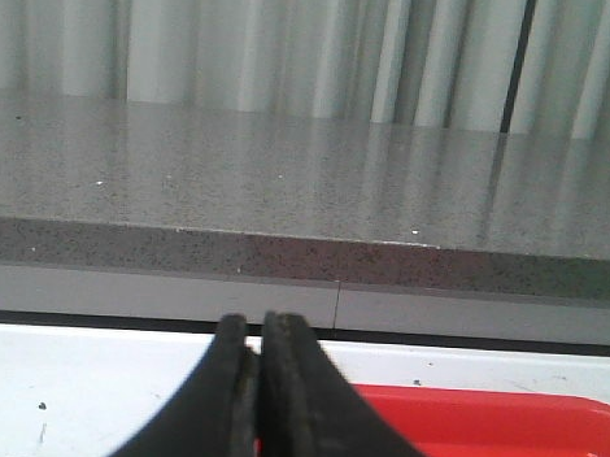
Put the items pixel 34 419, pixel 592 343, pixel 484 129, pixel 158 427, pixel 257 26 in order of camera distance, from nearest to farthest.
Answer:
pixel 158 427 < pixel 34 419 < pixel 592 343 < pixel 257 26 < pixel 484 129

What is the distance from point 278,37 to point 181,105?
0.692 ft

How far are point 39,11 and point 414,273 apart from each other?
0.86 m

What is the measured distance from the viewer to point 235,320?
0.12 metres

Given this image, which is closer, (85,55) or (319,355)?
(319,355)

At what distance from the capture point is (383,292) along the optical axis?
55.9 centimetres

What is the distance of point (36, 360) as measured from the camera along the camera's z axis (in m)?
0.48

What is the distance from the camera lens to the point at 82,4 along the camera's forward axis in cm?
106.3

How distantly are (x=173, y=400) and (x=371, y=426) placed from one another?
0.03 metres

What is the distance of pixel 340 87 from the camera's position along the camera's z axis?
1142 millimetres

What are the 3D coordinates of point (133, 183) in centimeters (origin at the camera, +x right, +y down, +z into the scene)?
(-17.0, -4.4, 62.1)

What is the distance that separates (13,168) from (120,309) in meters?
0.20

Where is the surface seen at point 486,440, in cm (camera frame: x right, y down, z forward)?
(12.1, 14.3, 44.4)

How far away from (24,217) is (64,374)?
0.428ft

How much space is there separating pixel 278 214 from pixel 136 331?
0.528ft

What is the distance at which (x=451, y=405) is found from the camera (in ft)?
1.45

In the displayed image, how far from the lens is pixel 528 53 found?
116.1 cm

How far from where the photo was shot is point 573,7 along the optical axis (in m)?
1.16

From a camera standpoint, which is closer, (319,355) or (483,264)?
(319,355)

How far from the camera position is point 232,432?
7.9cm

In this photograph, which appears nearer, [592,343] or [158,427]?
[158,427]

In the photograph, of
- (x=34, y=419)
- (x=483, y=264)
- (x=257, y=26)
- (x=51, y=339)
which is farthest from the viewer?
(x=257, y=26)

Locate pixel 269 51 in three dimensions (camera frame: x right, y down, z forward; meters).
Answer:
(-0.063, -0.312, 1.114)
